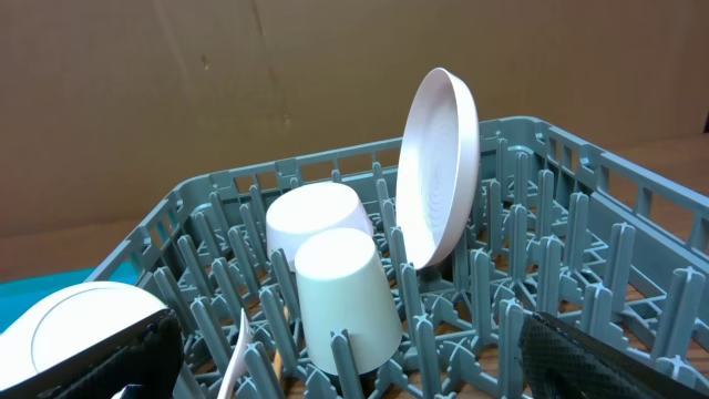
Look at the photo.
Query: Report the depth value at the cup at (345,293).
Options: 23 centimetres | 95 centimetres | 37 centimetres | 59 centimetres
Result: 23 centimetres
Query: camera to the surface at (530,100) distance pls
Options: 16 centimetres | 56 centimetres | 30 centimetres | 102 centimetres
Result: 56 centimetres
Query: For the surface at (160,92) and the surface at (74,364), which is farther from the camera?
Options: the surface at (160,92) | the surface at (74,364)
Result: the surface at (160,92)
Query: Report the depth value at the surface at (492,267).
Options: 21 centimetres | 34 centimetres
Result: 34 centimetres
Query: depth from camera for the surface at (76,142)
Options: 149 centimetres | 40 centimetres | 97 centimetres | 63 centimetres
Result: 63 centimetres
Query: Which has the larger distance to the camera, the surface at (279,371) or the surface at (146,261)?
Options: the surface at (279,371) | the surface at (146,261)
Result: the surface at (146,261)
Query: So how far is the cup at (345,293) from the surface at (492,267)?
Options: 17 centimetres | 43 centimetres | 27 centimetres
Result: 17 centimetres
